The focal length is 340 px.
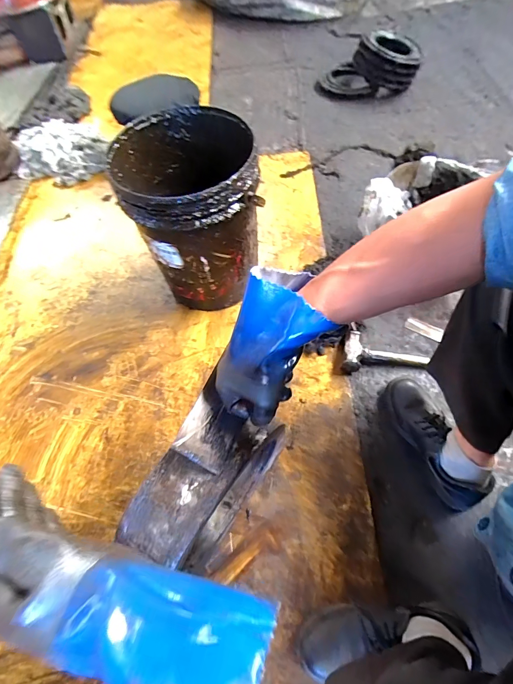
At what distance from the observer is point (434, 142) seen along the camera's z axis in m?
1.228

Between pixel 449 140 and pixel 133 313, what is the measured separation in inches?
49.93

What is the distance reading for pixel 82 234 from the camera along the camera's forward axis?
3.755 ft

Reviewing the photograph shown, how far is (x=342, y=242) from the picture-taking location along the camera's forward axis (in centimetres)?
103.1

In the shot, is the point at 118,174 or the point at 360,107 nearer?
the point at 118,174

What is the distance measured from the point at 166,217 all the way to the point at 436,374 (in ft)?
1.947

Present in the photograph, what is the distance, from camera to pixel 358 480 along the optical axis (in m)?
0.705

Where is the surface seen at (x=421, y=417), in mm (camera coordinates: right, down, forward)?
(337, 155, 699)

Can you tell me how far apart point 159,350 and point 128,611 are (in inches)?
28.53

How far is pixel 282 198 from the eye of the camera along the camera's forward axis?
112.4 centimetres

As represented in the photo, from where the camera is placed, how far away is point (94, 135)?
127.3cm

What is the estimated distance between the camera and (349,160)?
120.4cm

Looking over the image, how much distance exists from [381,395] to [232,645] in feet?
2.217

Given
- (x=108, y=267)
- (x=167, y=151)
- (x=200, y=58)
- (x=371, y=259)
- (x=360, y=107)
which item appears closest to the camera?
(x=371, y=259)

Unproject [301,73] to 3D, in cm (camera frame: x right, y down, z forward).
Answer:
(19.7, -118.2, 150.5)

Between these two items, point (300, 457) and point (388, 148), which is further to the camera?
point (388, 148)

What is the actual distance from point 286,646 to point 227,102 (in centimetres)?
169.6

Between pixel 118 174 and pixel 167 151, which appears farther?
pixel 167 151

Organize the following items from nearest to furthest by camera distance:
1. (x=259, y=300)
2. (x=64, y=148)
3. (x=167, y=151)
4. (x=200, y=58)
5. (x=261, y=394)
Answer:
1. (x=259, y=300)
2. (x=261, y=394)
3. (x=167, y=151)
4. (x=64, y=148)
5. (x=200, y=58)

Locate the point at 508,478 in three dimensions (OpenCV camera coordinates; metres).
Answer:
(0.513, 0.279, 0.696)

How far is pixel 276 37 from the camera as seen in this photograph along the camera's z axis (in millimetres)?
1720

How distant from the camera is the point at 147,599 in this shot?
200 mm

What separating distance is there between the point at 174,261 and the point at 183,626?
673 millimetres
